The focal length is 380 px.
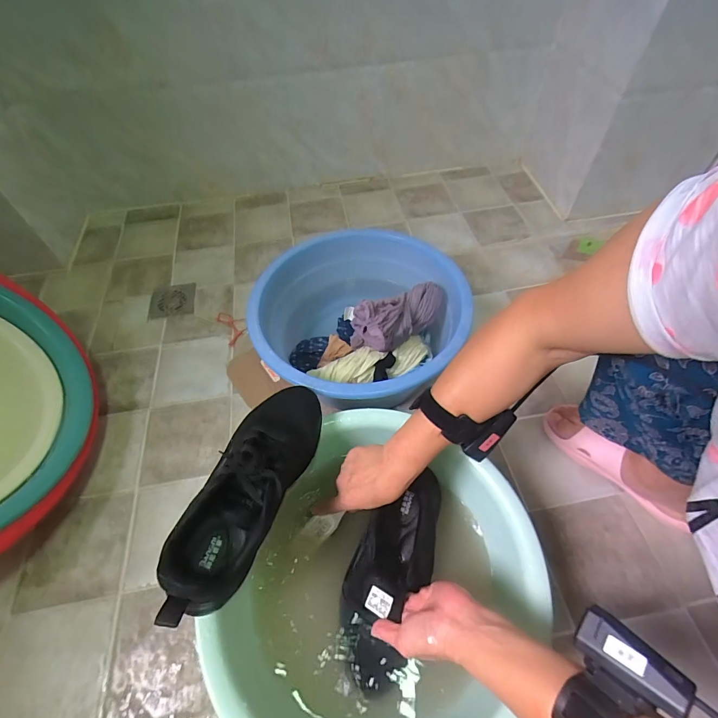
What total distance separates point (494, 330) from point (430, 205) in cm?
81.6

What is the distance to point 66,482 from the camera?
568 millimetres

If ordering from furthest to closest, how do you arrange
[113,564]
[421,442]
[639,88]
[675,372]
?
1. [639,88]
2. [113,564]
3. [421,442]
4. [675,372]

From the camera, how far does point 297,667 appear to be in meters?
0.451

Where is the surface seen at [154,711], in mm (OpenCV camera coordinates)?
(-255, 439, 478)

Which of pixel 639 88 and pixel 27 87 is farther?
pixel 27 87

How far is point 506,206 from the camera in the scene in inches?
41.74

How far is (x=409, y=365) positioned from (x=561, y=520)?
32.9 centimetres

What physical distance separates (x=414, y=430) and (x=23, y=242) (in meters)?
1.022

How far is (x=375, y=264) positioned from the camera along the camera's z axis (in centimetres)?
76.0

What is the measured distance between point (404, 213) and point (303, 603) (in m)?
0.909

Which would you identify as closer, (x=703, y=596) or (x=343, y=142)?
(x=703, y=596)

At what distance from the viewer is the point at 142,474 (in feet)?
2.126

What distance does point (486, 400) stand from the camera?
0.381 meters

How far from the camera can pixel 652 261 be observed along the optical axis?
0.242 m

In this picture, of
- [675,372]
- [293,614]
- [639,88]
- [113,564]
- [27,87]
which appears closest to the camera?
[675,372]

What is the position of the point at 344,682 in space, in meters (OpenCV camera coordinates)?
(-0.017, 0.376, 0.445)

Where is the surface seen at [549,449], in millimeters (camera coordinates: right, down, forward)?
(320, 152, 645)

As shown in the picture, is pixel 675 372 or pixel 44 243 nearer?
pixel 675 372

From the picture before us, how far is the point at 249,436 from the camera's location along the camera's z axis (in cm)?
45.2

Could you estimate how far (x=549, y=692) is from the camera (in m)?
0.287

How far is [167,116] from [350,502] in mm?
1028

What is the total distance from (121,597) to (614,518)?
73.3 cm
